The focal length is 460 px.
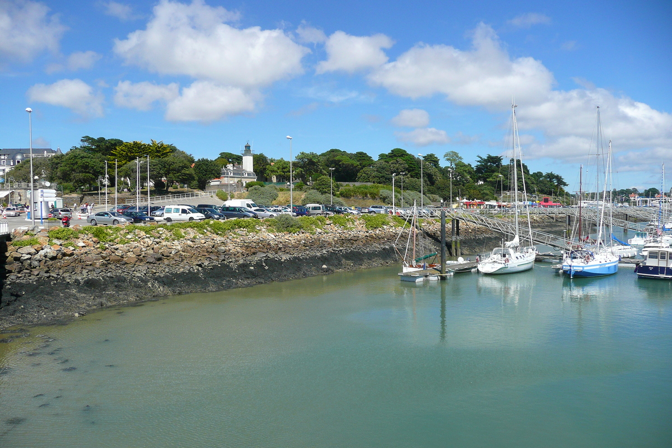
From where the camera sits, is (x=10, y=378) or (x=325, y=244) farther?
(x=325, y=244)

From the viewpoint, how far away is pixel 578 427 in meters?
13.6

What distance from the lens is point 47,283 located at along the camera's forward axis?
23891 millimetres

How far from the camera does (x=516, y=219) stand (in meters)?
38.6

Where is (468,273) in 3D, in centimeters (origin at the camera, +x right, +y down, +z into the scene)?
(1079, 399, 3778)

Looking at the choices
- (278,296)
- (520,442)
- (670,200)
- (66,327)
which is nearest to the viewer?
(520,442)

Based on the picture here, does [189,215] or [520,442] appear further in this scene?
[189,215]

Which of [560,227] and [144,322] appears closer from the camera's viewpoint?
[144,322]

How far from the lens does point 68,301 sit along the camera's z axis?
23391 millimetres

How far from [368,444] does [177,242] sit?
23341mm

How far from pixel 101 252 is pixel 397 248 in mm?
26750

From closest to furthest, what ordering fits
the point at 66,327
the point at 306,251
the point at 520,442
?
the point at 520,442, the point at 66,327, the point at 306,251

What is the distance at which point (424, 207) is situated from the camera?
59.2 metres

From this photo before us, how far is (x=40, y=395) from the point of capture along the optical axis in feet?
49.0

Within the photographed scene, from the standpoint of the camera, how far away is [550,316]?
82.1 ft

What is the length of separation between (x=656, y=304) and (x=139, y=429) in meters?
28.2

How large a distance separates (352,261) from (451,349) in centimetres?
1997

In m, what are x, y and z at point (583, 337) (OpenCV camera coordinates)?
(11.40, 5.22, 21.33)

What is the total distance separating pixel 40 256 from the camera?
25.2 meters

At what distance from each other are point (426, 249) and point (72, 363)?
118 feet

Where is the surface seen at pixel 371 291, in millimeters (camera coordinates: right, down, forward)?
(2308, 4449, 30578)

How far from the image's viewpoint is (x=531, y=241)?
135 ft

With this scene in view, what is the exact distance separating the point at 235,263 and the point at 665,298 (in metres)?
27.8
